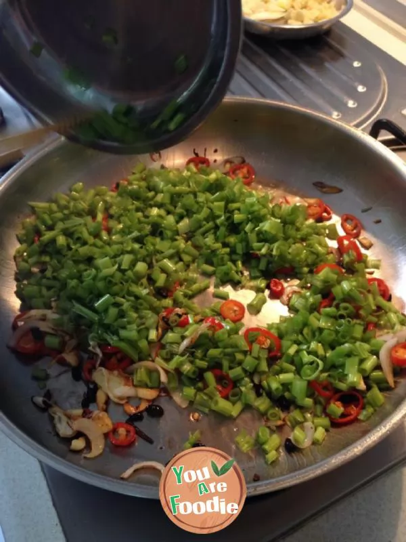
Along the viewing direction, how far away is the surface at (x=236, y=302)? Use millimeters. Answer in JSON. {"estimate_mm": 502}
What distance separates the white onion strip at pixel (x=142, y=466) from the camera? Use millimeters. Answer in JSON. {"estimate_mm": 427}
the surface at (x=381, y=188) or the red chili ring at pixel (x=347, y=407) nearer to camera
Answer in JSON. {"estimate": "red chili ring at pixel (x=347, y=407)"}
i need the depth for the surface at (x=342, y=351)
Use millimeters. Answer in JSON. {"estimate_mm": 457}
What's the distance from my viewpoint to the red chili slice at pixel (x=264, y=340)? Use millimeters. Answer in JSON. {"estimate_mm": 469}
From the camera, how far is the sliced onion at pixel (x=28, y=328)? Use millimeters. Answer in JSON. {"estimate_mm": 473}
